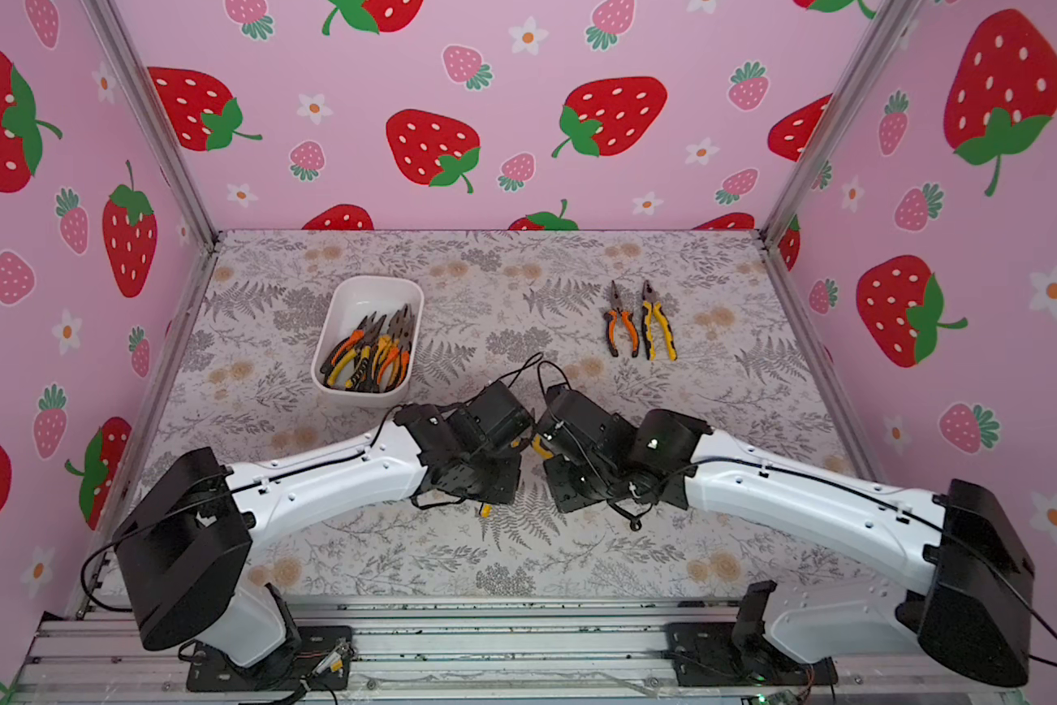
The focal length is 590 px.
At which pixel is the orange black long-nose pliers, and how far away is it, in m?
(618, 311), 1.094 m
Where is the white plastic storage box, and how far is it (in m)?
(351, 300), 1.079 m
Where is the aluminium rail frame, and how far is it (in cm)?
(550, 671), 74.6 cm
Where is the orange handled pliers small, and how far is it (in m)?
(399, 348), 1.018 m
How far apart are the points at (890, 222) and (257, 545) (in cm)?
99.7
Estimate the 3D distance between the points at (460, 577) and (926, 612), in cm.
54.4
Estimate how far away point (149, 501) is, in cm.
46.0
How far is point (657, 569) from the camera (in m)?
0.823
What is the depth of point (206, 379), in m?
1.016
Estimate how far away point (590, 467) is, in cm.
59.9
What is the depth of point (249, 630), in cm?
58.0
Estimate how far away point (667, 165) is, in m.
1.154
